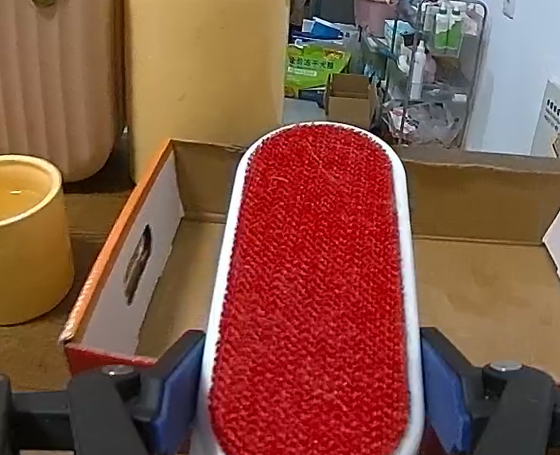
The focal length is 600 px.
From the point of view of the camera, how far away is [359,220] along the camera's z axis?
16.4 centimetres

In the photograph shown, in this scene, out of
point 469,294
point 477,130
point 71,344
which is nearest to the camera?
point 71,344

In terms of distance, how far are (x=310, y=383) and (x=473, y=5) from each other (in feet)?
6.744

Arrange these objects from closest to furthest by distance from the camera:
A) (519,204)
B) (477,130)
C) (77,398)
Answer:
(77,398) → (519,204) → (477,130)

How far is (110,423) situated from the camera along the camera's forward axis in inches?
3.37

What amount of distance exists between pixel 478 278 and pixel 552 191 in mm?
98

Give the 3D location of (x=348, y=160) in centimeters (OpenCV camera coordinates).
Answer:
(2.1, -2.1, 18.2)

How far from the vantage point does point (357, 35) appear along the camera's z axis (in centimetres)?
276.2

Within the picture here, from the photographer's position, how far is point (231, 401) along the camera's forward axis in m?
0.128

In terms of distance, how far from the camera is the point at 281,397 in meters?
0.128

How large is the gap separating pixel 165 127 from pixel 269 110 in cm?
9.1

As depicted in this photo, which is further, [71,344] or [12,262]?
[12,262]

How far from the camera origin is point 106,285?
0.305m

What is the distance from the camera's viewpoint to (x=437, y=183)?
451 mm

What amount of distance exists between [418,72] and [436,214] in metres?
1.728

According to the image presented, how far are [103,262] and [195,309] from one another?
9.9cm

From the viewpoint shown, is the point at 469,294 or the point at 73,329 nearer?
the point at 73,329

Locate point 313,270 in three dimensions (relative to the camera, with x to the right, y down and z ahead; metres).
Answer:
(0.008, 0.011, 0.152)

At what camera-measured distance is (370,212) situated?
0.166 meters

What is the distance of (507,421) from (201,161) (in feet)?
1.273

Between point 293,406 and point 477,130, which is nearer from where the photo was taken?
point 293,406

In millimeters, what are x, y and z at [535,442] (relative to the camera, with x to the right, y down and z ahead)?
(36, 31, 75)

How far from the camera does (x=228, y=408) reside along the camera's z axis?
0.127 meters
